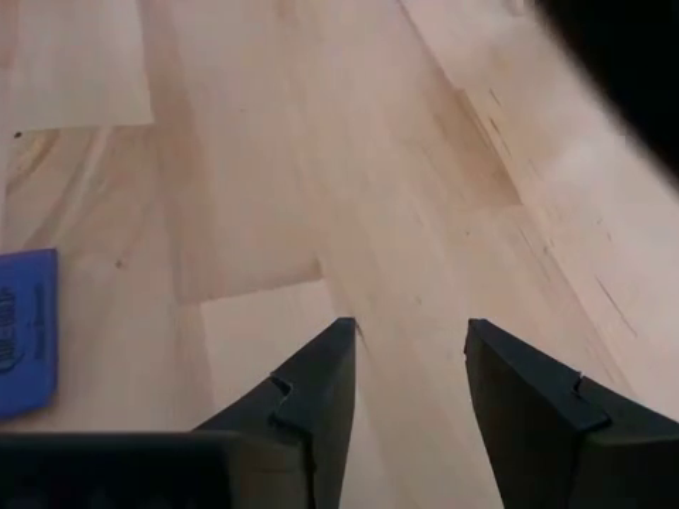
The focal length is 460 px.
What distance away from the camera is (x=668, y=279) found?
0.595 feet

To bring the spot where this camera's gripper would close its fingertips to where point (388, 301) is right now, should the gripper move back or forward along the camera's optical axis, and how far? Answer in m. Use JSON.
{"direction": "forward", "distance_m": 0.046}

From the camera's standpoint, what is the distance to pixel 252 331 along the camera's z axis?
14.2 cm

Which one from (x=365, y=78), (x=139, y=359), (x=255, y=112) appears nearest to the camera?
(x=139, y=359)

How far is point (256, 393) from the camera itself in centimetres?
6.9

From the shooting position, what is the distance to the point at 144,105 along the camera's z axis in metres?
0.185

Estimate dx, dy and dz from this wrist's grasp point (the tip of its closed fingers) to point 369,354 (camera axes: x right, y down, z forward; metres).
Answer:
(-0.009, 0.012, 0.035)

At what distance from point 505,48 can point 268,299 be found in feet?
0.676

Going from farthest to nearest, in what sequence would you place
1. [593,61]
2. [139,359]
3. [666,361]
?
1. [593,61]
2. [666,361]
3. [139,359]

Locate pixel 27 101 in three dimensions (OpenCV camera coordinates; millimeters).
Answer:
(-114, -56, 176)

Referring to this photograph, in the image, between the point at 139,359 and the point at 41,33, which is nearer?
the point at 139,359

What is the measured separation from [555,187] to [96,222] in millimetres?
182

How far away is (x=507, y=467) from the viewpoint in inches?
3.18

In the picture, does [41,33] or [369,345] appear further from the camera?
[41,33]

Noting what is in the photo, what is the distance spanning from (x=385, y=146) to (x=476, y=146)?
4.4 centimetres

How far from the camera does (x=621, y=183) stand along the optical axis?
8.25 inches

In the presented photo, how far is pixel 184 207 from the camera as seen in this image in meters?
0.162

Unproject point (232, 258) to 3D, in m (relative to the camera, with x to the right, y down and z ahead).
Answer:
(-0.035, 0.001, 0.154)

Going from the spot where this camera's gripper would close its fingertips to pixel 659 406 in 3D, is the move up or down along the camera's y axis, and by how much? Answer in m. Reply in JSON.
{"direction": "down", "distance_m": 0.033}

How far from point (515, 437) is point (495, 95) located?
7.73 inches

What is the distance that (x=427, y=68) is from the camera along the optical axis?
0.759ft

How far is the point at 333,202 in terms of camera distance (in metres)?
0.174

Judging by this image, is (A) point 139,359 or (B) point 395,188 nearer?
(A) point 139,359

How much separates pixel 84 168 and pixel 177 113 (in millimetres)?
41

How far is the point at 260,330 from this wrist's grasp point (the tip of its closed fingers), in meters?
0.054

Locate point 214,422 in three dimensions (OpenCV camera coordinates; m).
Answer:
(-0.016, 0.022, 0.062)

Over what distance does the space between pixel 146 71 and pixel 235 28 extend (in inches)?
1.99
